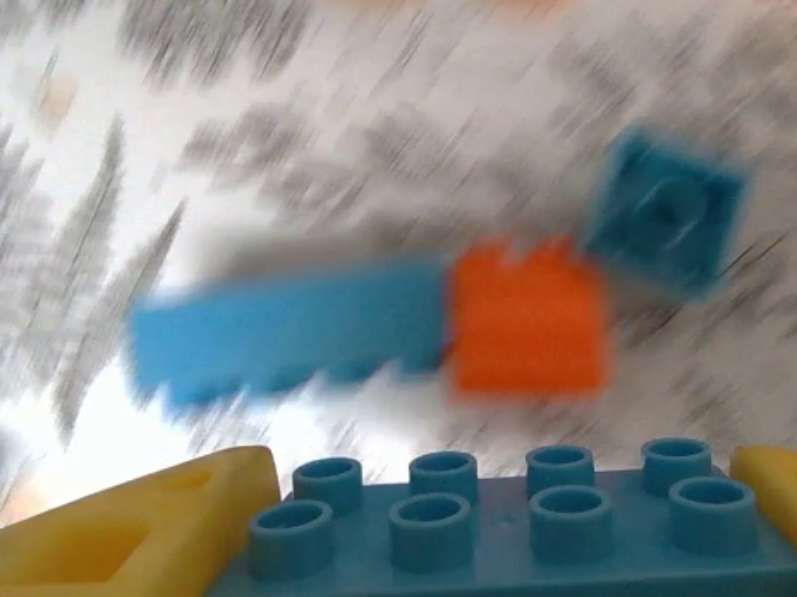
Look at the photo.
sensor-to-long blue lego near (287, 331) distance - 135 mm
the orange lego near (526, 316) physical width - 34 mm
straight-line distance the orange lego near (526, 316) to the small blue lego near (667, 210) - 41 mm
